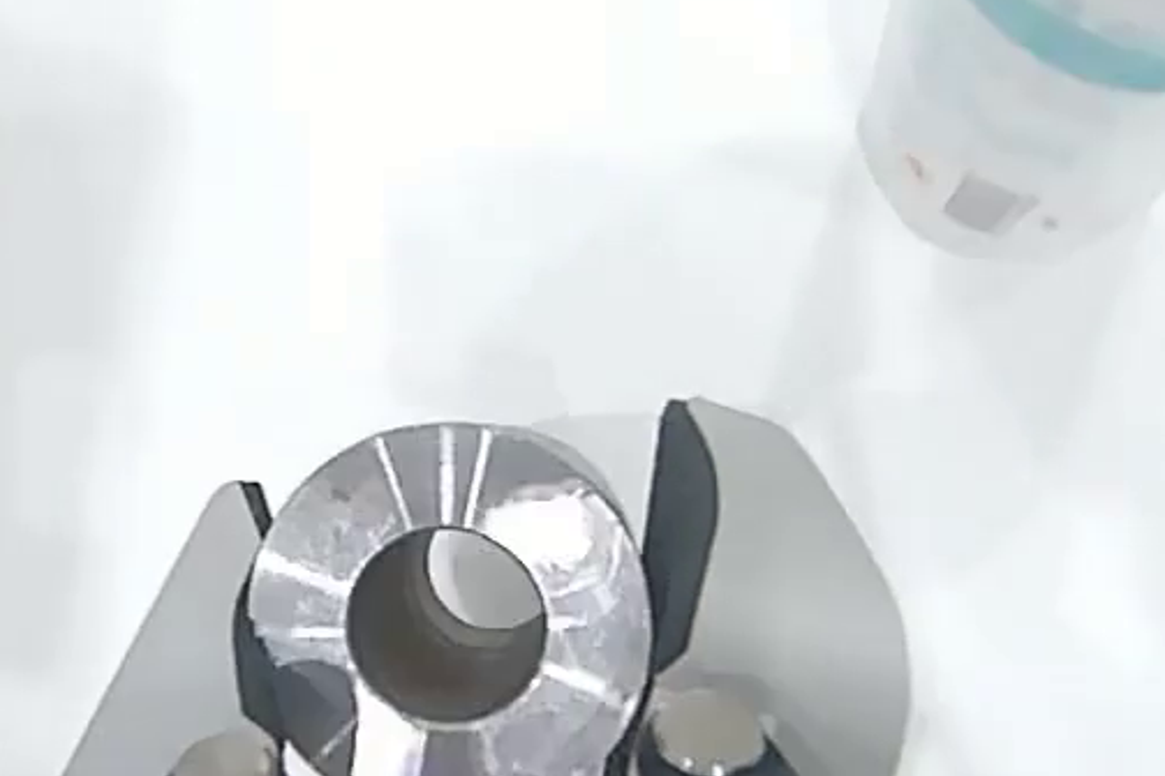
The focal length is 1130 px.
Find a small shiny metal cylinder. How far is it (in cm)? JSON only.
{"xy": [553, 670], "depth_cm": 9.8}
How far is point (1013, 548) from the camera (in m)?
0.153
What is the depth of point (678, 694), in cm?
8.8
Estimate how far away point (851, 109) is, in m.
0.157
